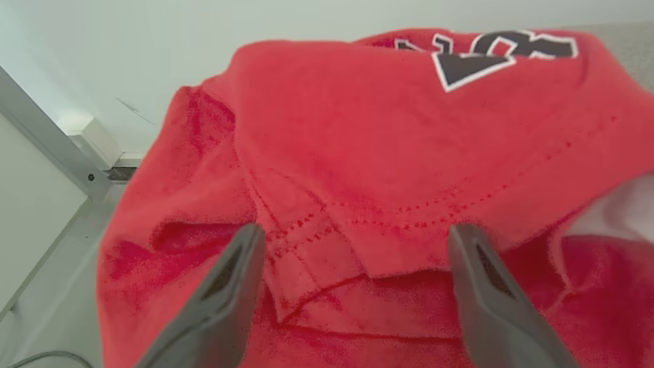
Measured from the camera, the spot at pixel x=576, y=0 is 0.462 meters away.
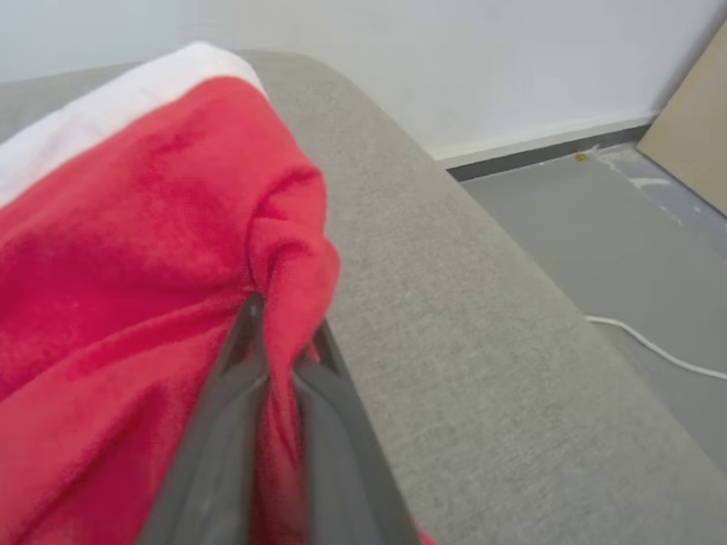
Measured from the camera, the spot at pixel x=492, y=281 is 0.232 meters away.
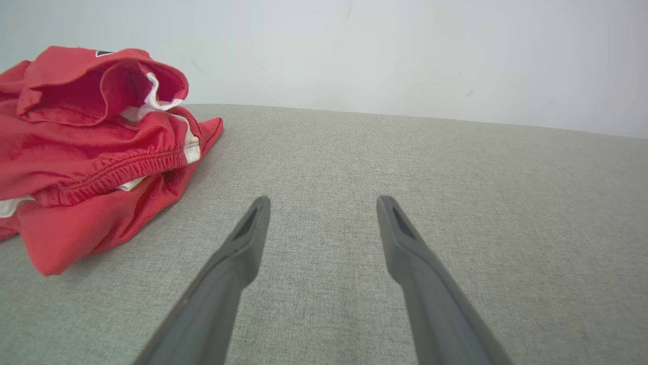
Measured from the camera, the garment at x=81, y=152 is 0.182 meters away.
